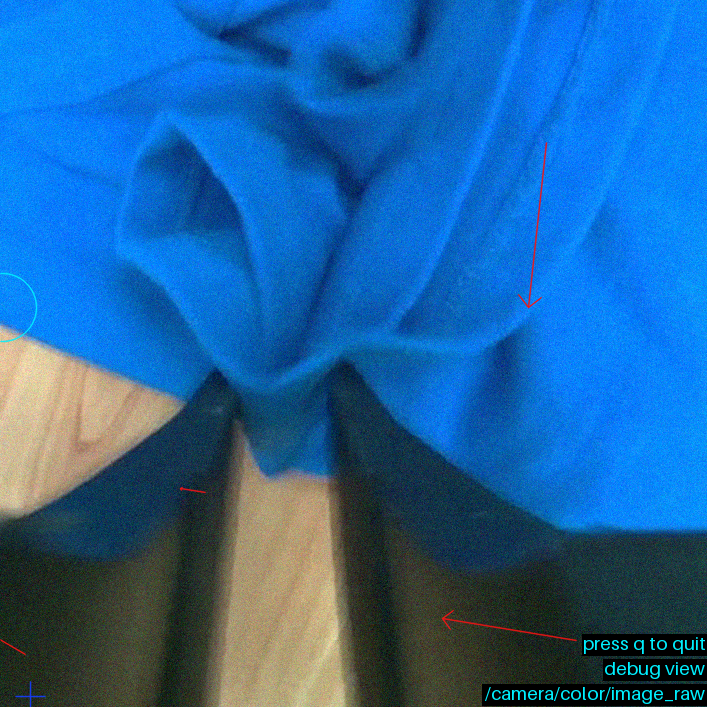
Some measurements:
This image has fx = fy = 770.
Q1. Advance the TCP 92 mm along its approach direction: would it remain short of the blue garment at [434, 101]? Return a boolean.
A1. false

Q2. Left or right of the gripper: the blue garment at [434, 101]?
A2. That's right.

